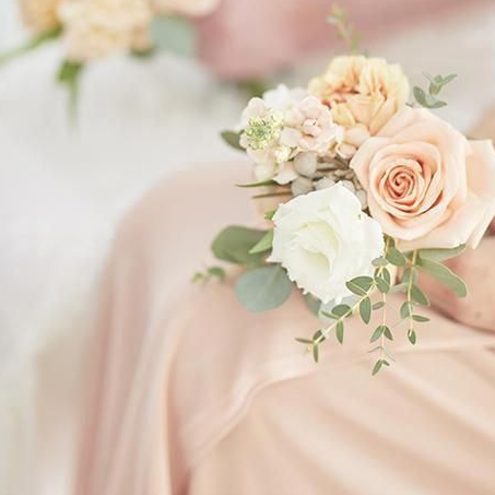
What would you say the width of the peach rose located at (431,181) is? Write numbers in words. Eight centimetres.
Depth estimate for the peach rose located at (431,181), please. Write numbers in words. Ninety-one centimetres.
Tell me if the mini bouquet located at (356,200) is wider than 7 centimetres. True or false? True.
